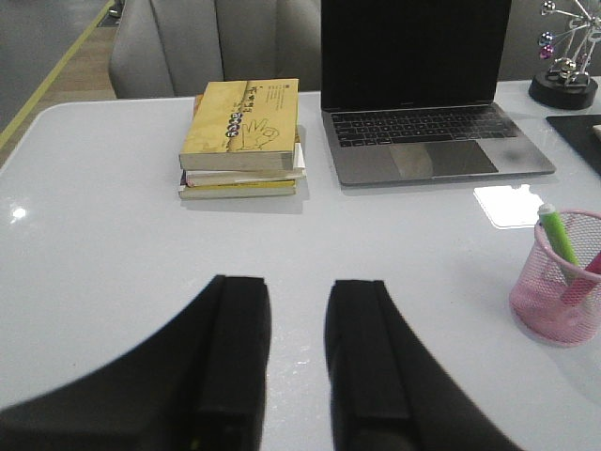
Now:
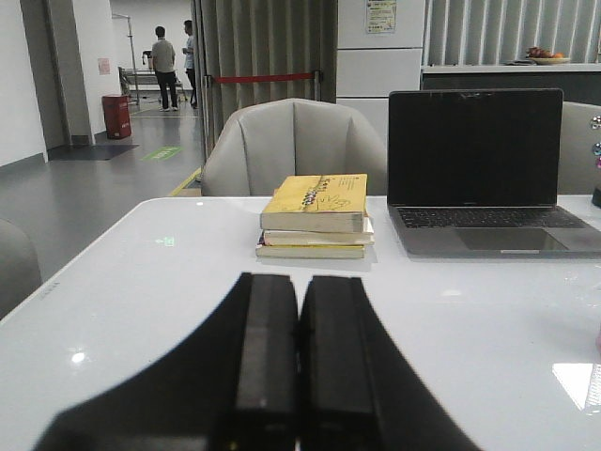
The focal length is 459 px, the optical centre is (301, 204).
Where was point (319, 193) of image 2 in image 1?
[245, 115]
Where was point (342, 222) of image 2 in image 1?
[270, 161]
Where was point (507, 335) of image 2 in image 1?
[430, 295]
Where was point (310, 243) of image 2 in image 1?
[238, 182]
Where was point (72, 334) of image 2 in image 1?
out of view
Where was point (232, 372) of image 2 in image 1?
on the gripper
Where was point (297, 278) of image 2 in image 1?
[225, 229]
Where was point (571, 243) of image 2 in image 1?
[501, 162]
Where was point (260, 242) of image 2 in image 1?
[183, 183]
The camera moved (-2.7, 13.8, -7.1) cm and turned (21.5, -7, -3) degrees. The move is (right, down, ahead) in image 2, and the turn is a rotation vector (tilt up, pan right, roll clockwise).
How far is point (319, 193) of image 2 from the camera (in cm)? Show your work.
In image 1: (245, 115)
Lens distortion: small
With the camera's turn undone = (245, 115) rotated by (-21.5, 7, 3) degrees = (302, 288)
Shift in y = 288 − 193 = 95 px
Pixels from centre = 288 − 204 = 84 px
Depth = (focal length × move down − pixels from centre × move ahead) / shift = (459 × 13.8 − 84 × (-7.1)) / 95 = (6334.2 − (-596.4)) / 95 = 6930.6 / 95 = 73.0 cm
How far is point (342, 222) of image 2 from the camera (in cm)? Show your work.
In image 1: (270, 161)
Lens distortion: small
With the camera's turn undone = (270, 161) rotated by (-21.5, 7, 3) degrees = (324, 337)
Shift in y = 337 − 222 = 115 px
Pixels from centre = 337 − 204 = 133 px
Depth = (focal length × move down − pixels from centre × move ahead) / shift = (459 × 13.8 − 133 × (-7.1)) / 115 = (6334.2 − (-944.3)) / 115 = 7278.5 / 115 = 63.3 cm
